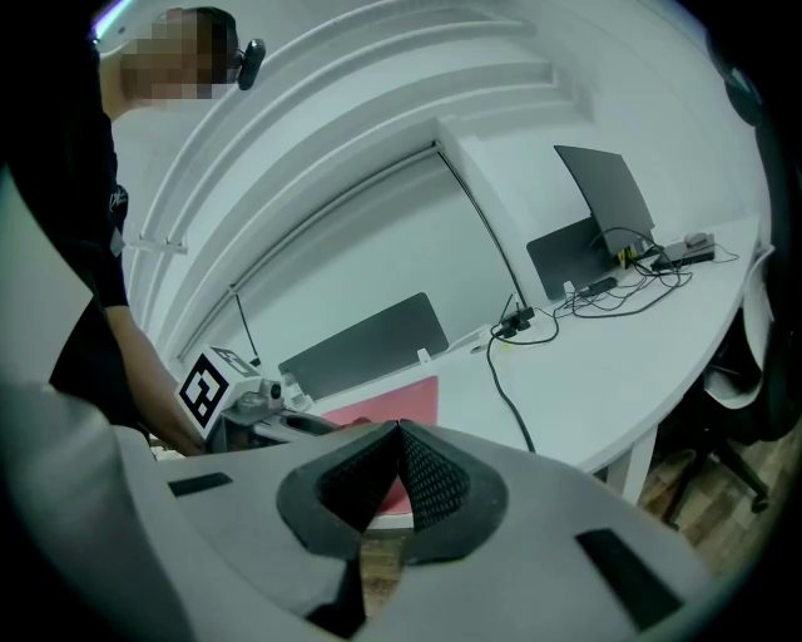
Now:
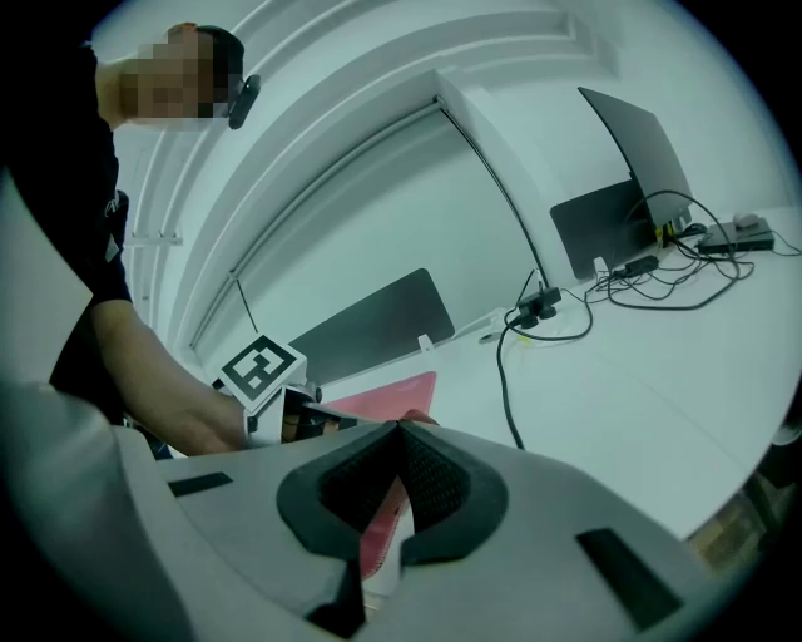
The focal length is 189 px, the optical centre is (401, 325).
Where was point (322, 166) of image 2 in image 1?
[330, 196]
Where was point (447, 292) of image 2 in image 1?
[440, 314]
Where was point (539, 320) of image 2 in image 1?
[517, 331]
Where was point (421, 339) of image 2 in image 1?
[420, 352]
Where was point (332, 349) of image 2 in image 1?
[337, 362]
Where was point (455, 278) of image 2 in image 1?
[446, 302]
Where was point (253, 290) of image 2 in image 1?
[253, 305]
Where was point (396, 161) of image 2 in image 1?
[397, 197]
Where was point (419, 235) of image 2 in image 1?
[415, 263]
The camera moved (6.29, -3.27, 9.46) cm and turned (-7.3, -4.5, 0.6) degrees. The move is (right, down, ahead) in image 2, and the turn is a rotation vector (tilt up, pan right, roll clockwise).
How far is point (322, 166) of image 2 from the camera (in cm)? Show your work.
Same point in image 1: (330, 196)
Lens distortion: too large to triangulate
Depth ~ 79.6 cm
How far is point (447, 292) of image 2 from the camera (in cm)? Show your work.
Same point in image 1: (440, 314)
Lens distortion: small
With the camera's turn undone = (440, 314) rotated by (7.3, 4.5, -0.6) degrees = (456, 289)
Shift in x = 456 - 447 = 9 px, too small to triangulate
Depth ~ 82.5 cm
